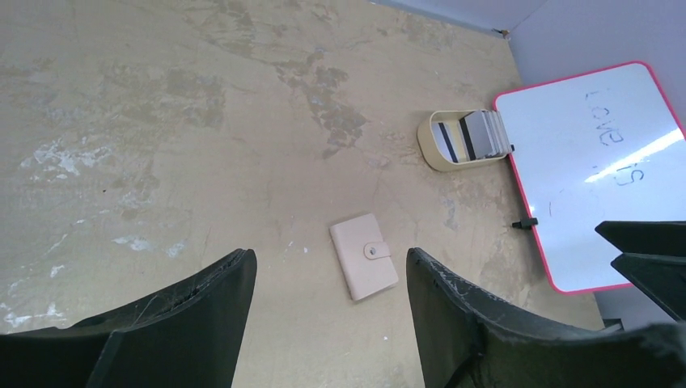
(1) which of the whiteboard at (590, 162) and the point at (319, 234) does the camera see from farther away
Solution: the whiteboard at (590, 162)
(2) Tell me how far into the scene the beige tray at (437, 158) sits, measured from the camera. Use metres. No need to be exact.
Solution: 0.59 metres
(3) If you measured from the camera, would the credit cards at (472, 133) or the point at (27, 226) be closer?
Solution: the point at (27, 226)
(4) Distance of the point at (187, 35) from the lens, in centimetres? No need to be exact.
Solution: 48 centimetres
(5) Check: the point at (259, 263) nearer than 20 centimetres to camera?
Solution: no
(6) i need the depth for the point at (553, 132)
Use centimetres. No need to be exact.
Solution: 69 centimetres
